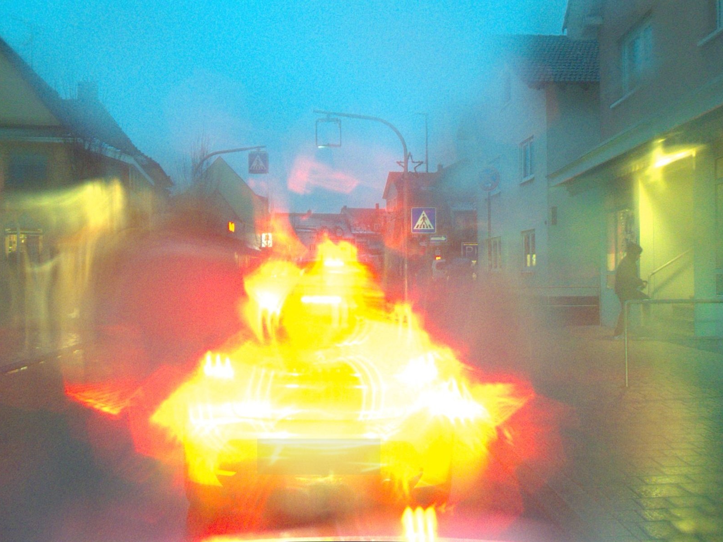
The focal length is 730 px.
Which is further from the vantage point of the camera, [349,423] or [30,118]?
[30,118]

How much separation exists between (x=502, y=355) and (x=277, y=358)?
330 inches

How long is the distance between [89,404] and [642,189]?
10697 millimetres

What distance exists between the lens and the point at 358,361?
4221 mm

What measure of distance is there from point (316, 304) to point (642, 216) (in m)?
11.1

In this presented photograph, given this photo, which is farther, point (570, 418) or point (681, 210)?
point (681, 210)

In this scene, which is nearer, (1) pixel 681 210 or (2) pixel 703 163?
(2) pixel 703 163

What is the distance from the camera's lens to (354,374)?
4.26 metres

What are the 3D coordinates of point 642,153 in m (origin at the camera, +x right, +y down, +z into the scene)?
(4.85, -1.93, 12.71)

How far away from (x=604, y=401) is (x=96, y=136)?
14979mm

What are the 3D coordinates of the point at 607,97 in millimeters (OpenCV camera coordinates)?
(5658, -3804, 16920)

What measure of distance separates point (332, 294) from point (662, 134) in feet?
27.2

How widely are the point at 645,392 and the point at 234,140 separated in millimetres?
22563

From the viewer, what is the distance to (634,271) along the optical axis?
1339 centimetres

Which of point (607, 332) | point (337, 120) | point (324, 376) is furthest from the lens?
point (337, 120)

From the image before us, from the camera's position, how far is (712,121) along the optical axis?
10.2 meters

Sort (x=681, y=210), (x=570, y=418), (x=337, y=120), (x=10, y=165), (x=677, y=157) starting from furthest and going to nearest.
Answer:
(x=10, y=165) > (x=337, y=120) > (x=681, y=210) > (x=677, y=157) > (x=570, y=418)

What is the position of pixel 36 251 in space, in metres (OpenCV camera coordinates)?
(-15.01, -0.83, 33.27)

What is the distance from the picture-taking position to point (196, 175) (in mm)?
28389

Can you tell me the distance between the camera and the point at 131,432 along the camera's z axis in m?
6.78

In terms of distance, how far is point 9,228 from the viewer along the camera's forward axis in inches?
1303

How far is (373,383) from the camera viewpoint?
13.9ft

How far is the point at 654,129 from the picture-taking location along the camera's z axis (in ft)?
37.3
